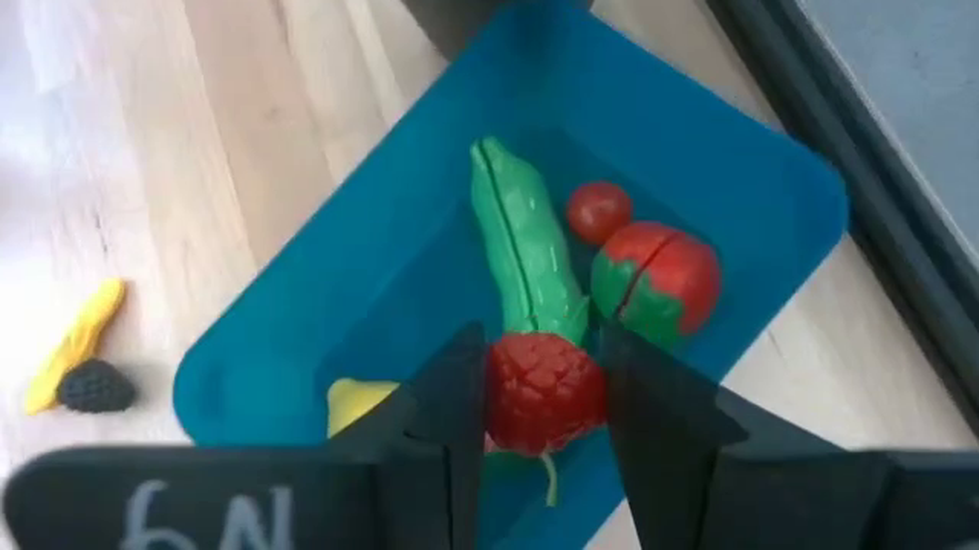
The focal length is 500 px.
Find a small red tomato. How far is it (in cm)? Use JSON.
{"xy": [598, 213], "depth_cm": 19.7}
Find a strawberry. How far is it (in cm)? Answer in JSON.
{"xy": [658, 286], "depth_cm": 17.5}
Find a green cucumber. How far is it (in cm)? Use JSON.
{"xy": [525, 262], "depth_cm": 18.7}
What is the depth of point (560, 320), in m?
0.18
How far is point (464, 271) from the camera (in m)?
0.22
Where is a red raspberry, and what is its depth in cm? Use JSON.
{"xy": [542, 391], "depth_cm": 9.4}
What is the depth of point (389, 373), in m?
0.21
